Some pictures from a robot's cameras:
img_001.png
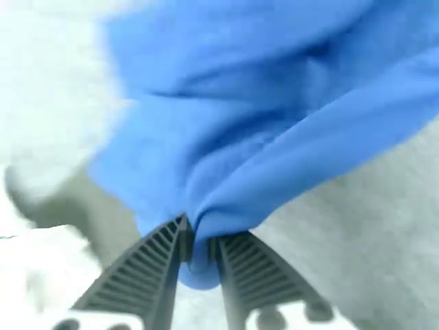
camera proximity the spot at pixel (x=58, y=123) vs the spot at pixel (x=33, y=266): the spot at pixel (x=33, y=266)
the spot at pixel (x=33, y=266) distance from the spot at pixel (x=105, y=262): 5.5 centimetres
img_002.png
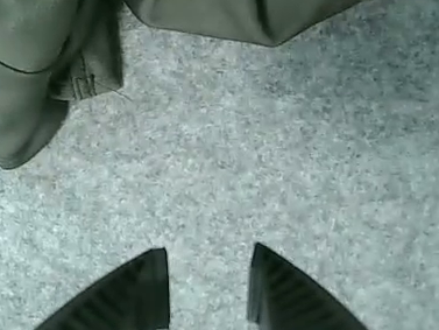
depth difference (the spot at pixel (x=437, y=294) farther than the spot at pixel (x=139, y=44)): 3.1 centimetres
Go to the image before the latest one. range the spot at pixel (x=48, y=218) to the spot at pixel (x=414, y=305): 31.3 centimetres
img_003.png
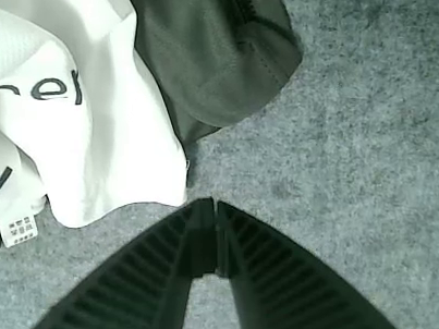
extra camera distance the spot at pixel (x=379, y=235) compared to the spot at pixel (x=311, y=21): 2.6 centimetres
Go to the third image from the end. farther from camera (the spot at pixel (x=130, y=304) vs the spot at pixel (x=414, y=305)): the spot at pixel (x=414, y=305)
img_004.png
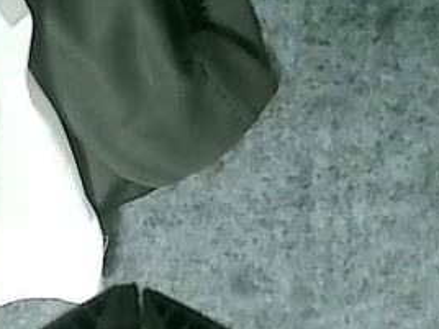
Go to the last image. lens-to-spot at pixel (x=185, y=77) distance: 16.3 centimetres
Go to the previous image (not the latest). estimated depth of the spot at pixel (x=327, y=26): 16.7 centimetres
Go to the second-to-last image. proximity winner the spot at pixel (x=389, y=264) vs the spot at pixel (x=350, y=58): the spot at pixel (x=350, y=58)
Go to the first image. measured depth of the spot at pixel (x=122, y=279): 9.0 centimetres
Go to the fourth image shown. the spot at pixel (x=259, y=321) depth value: 19.4 centimetres
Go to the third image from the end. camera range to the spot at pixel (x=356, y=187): 21.5 centimetres
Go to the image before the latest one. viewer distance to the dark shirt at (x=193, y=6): 15.8 centimetres
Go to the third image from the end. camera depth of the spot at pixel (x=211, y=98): 20.5 centimetres
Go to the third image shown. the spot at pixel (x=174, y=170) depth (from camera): 18.4 centimetres
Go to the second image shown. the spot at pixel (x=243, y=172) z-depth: 21.5 centimetres
